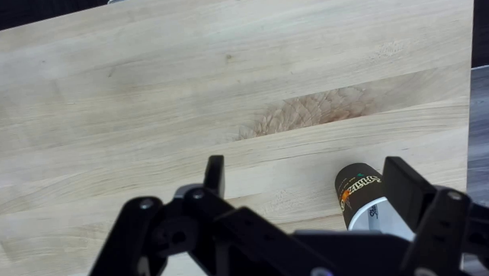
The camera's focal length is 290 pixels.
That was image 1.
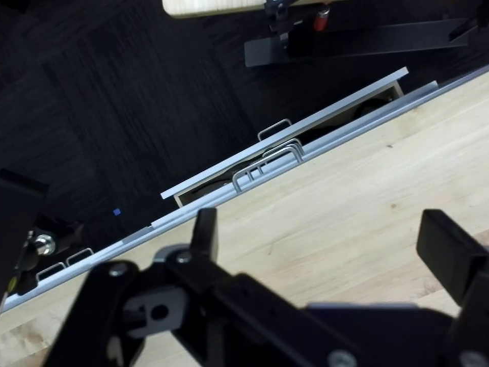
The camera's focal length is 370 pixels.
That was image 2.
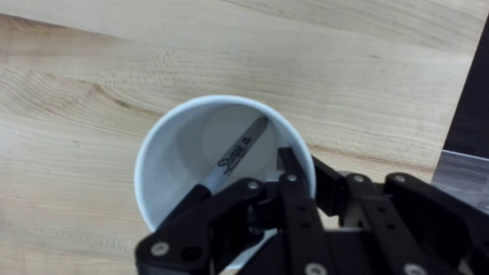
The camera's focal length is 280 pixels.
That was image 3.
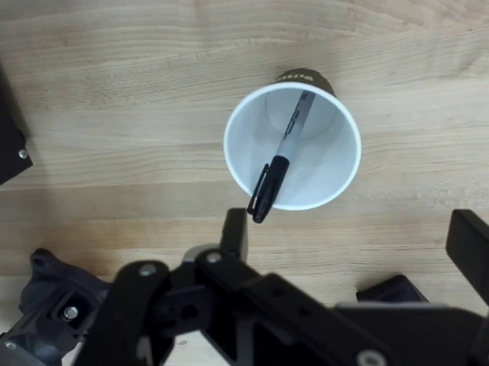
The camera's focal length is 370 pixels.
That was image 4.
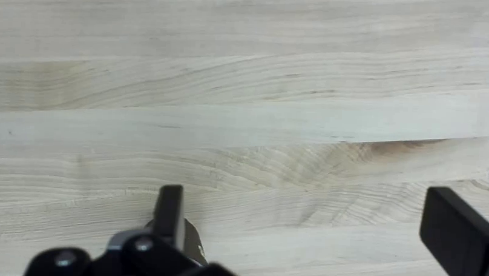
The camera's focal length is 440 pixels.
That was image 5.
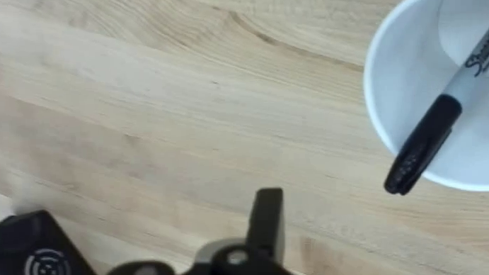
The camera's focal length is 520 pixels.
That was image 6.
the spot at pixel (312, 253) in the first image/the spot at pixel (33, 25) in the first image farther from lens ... spot at pixel (33, 25) in the first image
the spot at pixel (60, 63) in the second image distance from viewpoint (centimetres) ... 140.1
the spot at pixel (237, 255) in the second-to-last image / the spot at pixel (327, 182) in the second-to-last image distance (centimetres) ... 11.6
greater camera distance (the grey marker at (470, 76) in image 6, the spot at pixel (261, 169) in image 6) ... spot at pixel (261, 169) in image 6
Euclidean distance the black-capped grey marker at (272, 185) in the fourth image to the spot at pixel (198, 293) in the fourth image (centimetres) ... 14.6
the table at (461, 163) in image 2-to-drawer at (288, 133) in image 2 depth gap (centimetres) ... 64.7
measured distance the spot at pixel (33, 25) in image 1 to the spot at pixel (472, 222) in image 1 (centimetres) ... 44.1
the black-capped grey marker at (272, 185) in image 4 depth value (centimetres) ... 25.2
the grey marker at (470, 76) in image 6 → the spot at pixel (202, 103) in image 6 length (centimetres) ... 22.6
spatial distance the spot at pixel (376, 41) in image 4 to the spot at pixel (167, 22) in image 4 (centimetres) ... 17.6
